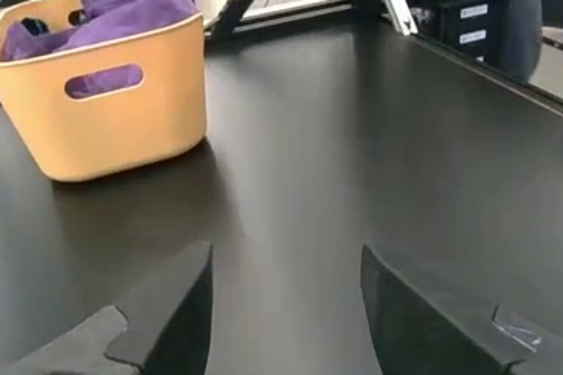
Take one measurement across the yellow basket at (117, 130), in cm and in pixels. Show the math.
Real size ≈ 16.6 cm
Edge pixels: (0, 103), (203, 59)
Apparent size = √((203 − 0)² + (103 − 59)²) = 208 px
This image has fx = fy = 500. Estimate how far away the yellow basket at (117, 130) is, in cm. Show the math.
Distance = focal length × real size ÷ apparent size = 500 × 16.6 ÷ 208 = 39.9 cm
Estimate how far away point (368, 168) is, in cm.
40.1
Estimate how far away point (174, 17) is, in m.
0.440
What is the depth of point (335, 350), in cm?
25.7
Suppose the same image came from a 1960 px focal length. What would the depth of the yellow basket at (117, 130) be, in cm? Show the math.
Distance = focal length × real size ÷ apparent size = 1960 × 16.6 ÷ 208 = 156.4 cm
